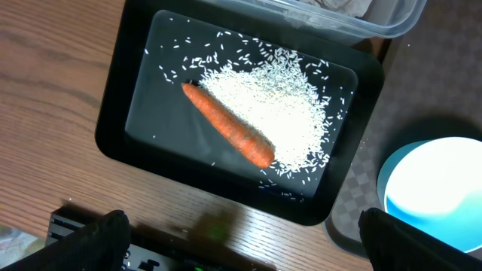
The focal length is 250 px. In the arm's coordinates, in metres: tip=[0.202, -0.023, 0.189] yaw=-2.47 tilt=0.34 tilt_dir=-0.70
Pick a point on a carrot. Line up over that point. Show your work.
Carrot: pixel (239, 135)
Where the gripper would land: (252, 148)
Offset right in the image ≈ -0.014 m
Offset up in the image ≈ 0.013 m
Image right, in the arm's axes = (cos(yaw), sin(yaw)) = (cos(-2.47), sin(-2.47)) = (-0.783, -0.622)
Image up, in the arm's axes = (-sin(yaw), cos(yaw)) = (0.622, -0.783)
Move = offset right × image right + offset up × image up = -0.014 × (-0.783, -0.622) + 0.013 × (0.622, -0.783) = (0.019, -0.001) m
Target = tip + move = (0.202, -0.023) + (0.019, -0.001) = (0.221, -0.024) m
Distance to move = √(0.019² + (-0.001)²) = 0.019 m
Lined up to begin with (within 0.02 m)? 0.019 < 0.02, so yes
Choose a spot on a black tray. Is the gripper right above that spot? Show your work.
Black tray: pixel (144, 113)
Where the gripper would land: (252, 148)
Offset right in the image ≈ -0.133 m
Offset up in the image ≈ 0.035 m
Image right, in the arm's axes = (cos(yaw), sin(yaw)) = (cos(-2.47), sin(-2.47)) = (-0.783, -0.622)
Image up, in the arm's axes = (-sin(yaw), cos(yaw)) = (0.622, -0.783)
Move = offset right × image right + offset up × image up = -0.133 × (-0.783, -0.622) + 0.035 × (0.622, -0.783) = (0.126, 0.055) m
Target = tip + move = (0.202, -0.023) + (0.126, 0.055) = (0.328, 0.032) m
Distance to move = √(0.126² + 0.055²) = 0.137 m
Lined up (within 0.02 m)? 0.137 ≥ 0.02, so no
